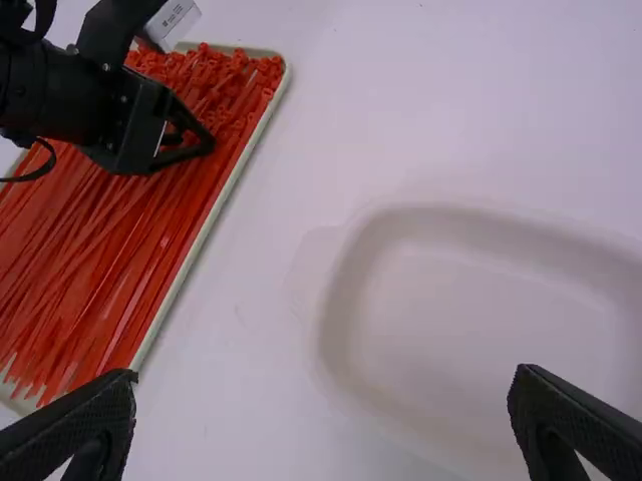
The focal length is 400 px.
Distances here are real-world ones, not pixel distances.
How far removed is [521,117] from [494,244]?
117 mm

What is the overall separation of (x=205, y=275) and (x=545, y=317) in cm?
24.4

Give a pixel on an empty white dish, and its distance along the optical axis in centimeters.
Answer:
[346,290], 25.9 centimeters

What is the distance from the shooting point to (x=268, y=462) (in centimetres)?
24.9

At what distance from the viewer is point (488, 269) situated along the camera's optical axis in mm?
260

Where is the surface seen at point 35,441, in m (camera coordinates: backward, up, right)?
(-0.064, -0.032, -0.047)

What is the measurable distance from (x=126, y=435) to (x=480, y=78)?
34.7cm

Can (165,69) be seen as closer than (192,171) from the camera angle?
No

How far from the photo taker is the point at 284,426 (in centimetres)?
25.6

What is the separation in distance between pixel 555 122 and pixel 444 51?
11.7cm

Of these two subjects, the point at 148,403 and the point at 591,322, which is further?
the point at 148,403

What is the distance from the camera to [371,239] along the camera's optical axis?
10.45 inches

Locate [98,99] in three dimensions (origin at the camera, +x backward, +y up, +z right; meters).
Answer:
(-0.253, 0.095, -0.145)

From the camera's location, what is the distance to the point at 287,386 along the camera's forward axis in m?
0.265

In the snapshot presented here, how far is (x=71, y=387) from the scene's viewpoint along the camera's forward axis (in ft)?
0.969

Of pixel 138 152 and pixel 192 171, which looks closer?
pixel 138 152

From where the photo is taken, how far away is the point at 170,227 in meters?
0.326

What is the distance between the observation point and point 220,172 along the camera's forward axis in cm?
33.8
